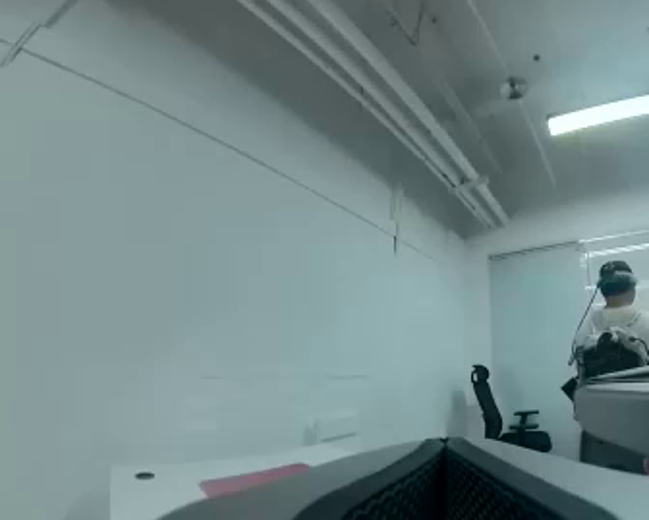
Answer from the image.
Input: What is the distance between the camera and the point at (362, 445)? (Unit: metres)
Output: approx. 1.544 m
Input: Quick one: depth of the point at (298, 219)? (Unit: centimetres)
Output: approx. 165.6 cm
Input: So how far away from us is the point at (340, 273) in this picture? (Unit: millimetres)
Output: approx. 1772 mm
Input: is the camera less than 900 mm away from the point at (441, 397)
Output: no
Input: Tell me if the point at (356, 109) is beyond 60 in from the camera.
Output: yes
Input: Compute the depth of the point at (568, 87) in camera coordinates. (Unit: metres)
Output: approx. 1.818 m
